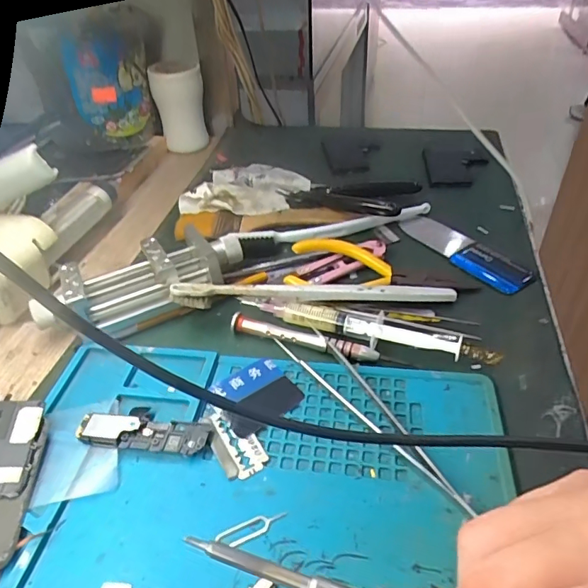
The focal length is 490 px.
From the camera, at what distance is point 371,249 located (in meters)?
0.368

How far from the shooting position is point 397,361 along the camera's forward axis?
28.6 centimetres

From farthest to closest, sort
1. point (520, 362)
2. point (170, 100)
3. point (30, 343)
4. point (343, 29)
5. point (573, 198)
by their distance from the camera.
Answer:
point (343, 29)
point (573, 198)
point (170, 100)
point (30, 343)
point (520, 362)

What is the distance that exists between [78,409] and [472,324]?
23.7cm

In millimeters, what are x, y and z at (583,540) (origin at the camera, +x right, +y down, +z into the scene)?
(90, 77, 152)

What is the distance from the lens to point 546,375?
27.5 centimetres

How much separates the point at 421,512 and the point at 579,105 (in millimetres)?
2818

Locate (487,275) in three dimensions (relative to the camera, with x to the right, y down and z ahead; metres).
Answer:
(0.136, -0.013, 0.344)

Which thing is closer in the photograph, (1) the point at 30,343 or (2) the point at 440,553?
(2) the point at 440,553

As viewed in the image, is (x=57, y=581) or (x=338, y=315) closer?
(x=57, y=581)

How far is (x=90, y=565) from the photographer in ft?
0.681

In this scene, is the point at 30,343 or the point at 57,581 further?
the point at 30,343

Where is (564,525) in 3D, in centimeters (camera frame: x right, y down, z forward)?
(8.9, 7.6, 16.1)

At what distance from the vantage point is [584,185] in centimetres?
99.3

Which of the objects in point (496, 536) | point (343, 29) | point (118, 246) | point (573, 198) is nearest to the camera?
point (496, 536)

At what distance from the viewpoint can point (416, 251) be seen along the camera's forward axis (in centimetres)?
37.5

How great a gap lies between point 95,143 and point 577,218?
3.149 feet

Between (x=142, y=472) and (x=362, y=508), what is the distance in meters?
0.107

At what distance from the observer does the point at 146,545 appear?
21.3 centimetres

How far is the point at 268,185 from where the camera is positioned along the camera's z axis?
1.474ft

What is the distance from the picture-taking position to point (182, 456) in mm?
243

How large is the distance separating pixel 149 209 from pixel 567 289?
38.51 inches

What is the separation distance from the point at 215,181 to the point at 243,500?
11.55 inches
